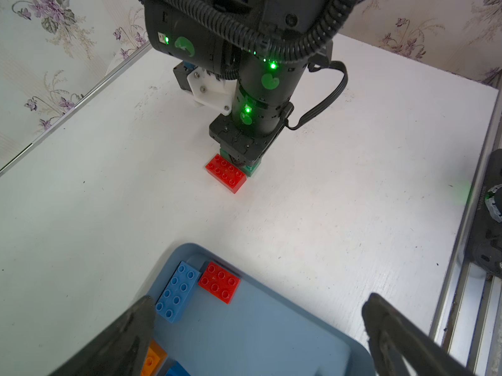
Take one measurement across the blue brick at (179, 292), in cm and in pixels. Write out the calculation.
True size ~ 3.6 cm
Edges: (166, 286), (190, 298)
Apparent size = sqrt((190 - 166)**2 + (298 - 286)**2) = 27 px
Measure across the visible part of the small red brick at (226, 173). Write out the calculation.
True size ~ 6.8 cm
Edges: (211, 160), (241, 185)
Apparent size = sqrt((241 - 211)**2 + (185 - 160)**2) = 39 px
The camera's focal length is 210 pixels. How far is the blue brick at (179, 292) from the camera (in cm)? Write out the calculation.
Depth = focal length * true size / apparent size = 210 * 3.6 / 27 = 28.0 cm
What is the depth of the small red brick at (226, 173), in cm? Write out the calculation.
Depth = focal length * true size / apparent size = 210 * 6.8 / 39 = 36.6 cm
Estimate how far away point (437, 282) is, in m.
0.291
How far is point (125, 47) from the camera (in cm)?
52.4
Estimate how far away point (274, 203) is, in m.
0.345
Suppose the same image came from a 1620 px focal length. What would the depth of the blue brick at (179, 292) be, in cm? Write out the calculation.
Depth = focal length * true size / apparent size = 1620 * 3.6 / 27 = 216.0 cm
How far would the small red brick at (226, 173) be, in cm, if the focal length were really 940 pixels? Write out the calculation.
Depth = focal length * true size / apparent size = 940 * 6.8 / 39 = 163.9 cm
